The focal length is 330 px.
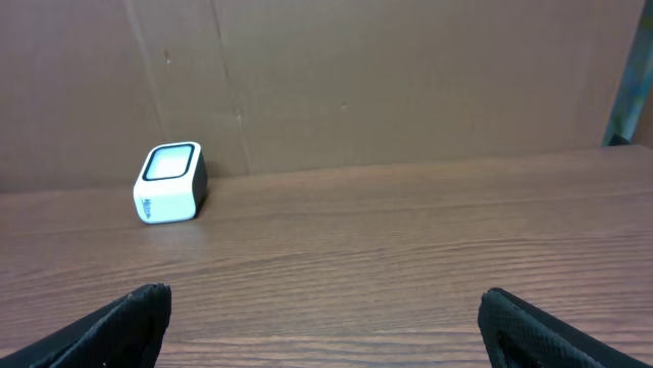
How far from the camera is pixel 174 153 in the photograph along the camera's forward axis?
54.3 centimetres

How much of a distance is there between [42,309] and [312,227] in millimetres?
323

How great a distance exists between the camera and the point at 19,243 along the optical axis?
1.626 ft

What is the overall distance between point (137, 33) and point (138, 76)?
0.232 ft

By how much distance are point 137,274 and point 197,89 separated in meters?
0.332

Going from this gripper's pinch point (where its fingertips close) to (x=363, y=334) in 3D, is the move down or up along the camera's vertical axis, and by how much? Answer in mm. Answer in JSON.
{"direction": "down", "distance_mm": 101}

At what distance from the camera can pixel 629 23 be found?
20.82 inches

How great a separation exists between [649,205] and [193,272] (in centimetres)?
59.5

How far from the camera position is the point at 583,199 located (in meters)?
0.462

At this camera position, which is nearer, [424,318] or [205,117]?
[424,318]

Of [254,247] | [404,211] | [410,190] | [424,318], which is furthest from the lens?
[410,190]

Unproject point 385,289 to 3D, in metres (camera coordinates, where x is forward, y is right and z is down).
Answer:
(0.343, 0.064, 0.111)

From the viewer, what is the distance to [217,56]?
1.837 ft

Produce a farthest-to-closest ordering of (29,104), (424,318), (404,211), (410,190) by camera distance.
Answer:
(29,104) > (410,190) > (404,211) > (424,318)

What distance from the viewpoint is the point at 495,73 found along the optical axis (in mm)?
565

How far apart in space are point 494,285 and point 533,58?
16.71 inches

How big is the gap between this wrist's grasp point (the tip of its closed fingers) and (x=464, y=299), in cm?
27.7

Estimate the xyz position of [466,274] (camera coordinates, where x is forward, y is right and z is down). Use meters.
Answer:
(0.352, 0.153, 0.098)

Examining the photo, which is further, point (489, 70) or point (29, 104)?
point (29, 104)

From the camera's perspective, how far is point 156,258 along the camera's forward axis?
1.418 feet

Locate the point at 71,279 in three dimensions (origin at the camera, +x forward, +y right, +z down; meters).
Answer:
(0.407, -0.312, 0.120)

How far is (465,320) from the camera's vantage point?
0.982 feet

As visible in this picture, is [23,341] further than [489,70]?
No

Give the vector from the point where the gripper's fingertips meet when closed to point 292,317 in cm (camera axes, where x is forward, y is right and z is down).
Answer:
(22.7, -3.0, 9.6)

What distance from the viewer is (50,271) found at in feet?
1.399

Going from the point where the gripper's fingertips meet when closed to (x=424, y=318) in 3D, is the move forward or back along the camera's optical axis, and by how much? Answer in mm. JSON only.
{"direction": "forward", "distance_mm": 211}

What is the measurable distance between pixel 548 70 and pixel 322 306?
1.807 ft
